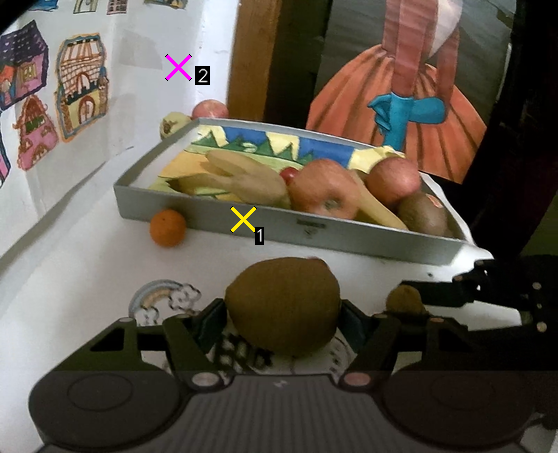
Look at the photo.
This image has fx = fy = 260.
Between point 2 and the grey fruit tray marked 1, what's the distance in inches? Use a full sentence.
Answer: Measured in 3D, the distance from point 2 to the grey fruit tray marked 1 is 13.0 inches.
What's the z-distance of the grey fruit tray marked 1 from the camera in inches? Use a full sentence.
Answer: The depth at the grey fruit tray marked 1 is 8.1 inches.
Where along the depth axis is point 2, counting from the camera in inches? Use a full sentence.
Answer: The estimated depth of point 2 from the camera is 13.0 inches.
